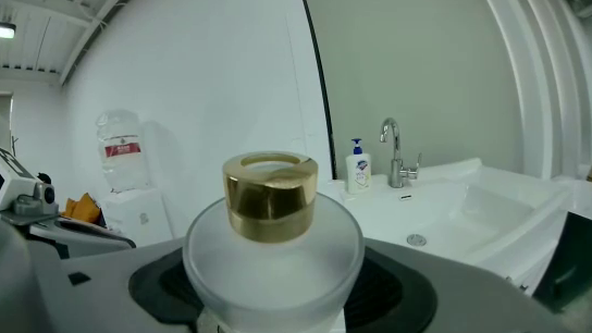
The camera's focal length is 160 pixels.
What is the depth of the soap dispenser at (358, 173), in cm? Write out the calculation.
Actual size ≈ 19.6 cm
Endpoints: (358, 138), (358, 193)
Apparent size = 193 - 138 = 55 px
Distance from the camera = focal length × actual size / apparent size = 160 × 19.6 / 55 = 57.0 cm
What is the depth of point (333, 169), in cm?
71.3
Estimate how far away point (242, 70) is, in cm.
69.5
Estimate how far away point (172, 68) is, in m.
0.796
